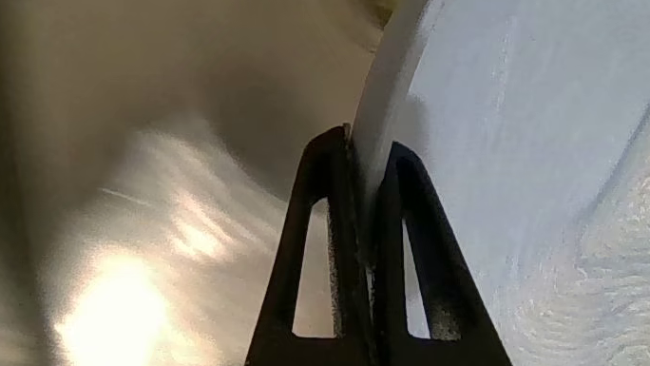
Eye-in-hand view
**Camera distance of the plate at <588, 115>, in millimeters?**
160 millimeters

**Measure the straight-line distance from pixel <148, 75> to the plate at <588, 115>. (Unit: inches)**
8.8 inches

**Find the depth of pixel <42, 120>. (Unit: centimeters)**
29.6 centimeters

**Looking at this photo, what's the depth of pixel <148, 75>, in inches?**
12.3 inches

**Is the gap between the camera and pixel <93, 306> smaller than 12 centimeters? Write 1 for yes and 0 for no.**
0

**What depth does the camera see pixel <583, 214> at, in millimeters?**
170 millimeters

